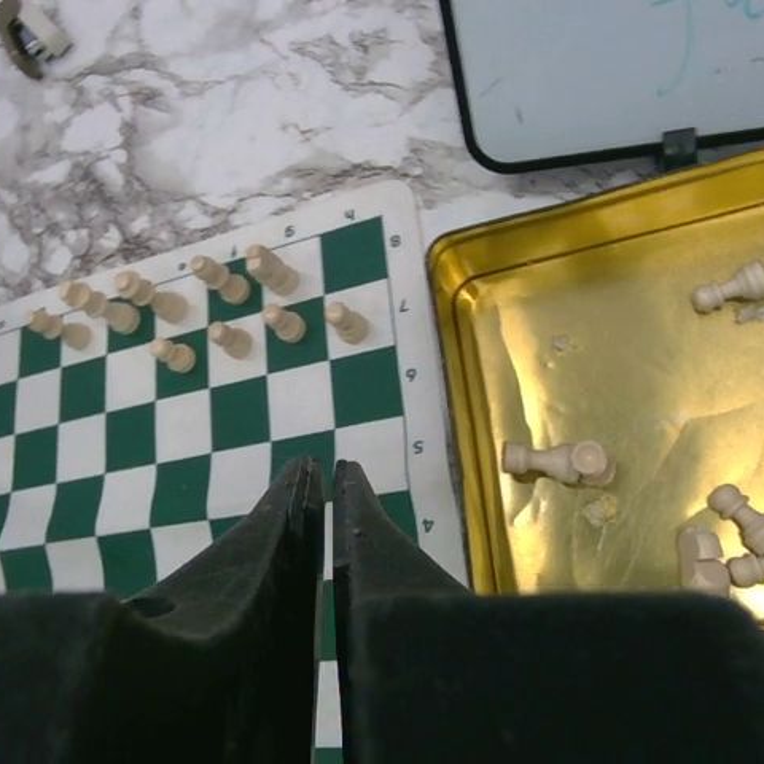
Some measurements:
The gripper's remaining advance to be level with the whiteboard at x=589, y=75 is 20 cm.
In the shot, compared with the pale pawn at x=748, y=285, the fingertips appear lower.
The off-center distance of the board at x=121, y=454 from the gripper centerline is 13 cm to the left.
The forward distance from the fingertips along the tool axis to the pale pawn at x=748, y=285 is 13 cm.
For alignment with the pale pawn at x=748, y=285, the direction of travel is right.
